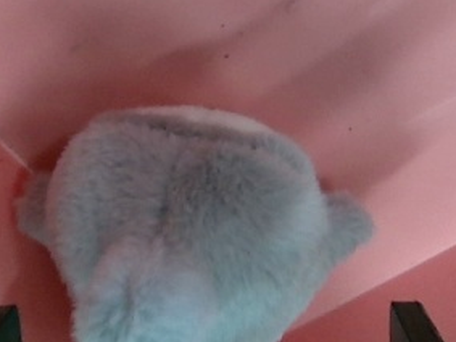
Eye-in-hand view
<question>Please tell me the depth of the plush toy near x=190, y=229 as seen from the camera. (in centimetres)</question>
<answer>Maybe 16.0 centimetres.</answer>
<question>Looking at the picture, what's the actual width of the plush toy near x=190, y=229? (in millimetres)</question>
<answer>Maybe 81 millimetres.</answer>
